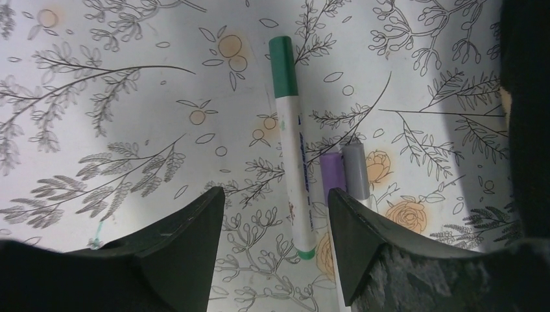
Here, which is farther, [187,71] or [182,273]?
[187,71]

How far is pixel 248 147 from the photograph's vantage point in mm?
158

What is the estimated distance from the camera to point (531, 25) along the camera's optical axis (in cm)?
12.7

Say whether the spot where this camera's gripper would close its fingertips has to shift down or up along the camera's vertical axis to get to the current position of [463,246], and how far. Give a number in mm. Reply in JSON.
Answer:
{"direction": "down", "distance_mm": 37}

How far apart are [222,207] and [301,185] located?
0.142ft

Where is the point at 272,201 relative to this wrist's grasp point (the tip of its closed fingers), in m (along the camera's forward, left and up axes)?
(0.014, 0.002, -0.006)

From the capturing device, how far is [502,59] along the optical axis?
155 mm

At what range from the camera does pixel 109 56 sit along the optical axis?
14.8 cm

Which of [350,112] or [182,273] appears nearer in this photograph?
[182,273]

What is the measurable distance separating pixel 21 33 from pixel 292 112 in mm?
146

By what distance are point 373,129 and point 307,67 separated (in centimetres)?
5.1

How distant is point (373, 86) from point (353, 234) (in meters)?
0.09

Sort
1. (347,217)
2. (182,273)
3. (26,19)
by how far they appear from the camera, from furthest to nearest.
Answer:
(26,19)
(347,217)
(182,273)

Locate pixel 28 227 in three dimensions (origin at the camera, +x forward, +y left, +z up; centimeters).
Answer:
(15.8, 14.2, -3.9)

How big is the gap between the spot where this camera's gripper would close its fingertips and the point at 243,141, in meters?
0.04

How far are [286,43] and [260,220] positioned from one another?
98 millimetres

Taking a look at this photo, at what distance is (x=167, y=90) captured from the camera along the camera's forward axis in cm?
15.2

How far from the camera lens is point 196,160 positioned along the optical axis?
0.519 ft

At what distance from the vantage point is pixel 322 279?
17.3 centimetres

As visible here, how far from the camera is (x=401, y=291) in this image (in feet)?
0.20

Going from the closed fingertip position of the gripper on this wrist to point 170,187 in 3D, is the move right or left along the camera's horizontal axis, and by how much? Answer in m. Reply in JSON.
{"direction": "left", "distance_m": 0.060}

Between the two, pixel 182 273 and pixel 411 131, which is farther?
pixel 411 131

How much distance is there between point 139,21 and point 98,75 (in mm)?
36

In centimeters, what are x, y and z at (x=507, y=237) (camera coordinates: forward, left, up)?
(17.6, -14.6, -5.0)

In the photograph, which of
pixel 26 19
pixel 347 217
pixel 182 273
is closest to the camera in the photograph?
pixel 182 273

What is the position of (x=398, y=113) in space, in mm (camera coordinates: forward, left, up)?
(161, -69, 26)

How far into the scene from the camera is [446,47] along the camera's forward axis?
0.513ft
